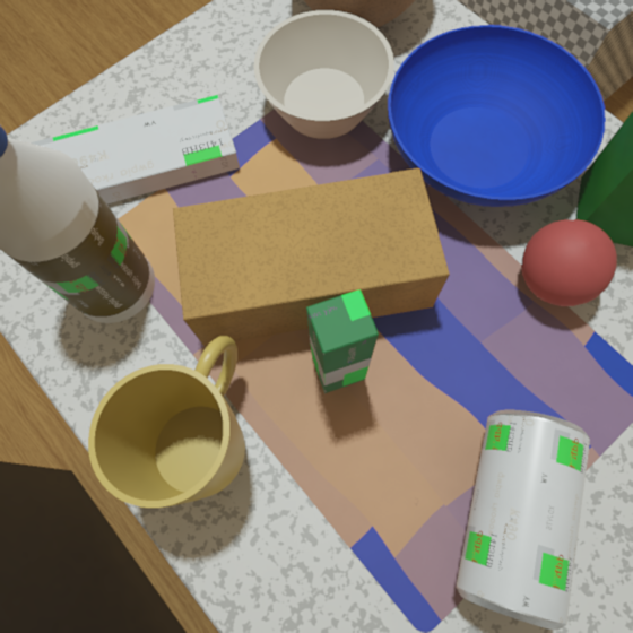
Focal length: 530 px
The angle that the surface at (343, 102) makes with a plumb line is 90 deg.
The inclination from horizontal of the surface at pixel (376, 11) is 74 deg.
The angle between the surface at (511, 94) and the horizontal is 37 deg.
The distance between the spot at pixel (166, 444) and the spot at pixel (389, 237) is 23cm.
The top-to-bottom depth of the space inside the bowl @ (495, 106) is 5cm.
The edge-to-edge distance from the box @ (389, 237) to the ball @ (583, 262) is 7cm.
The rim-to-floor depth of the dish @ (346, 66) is 4cm.
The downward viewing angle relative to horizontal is 71 deg.
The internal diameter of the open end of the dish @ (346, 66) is 11cm.
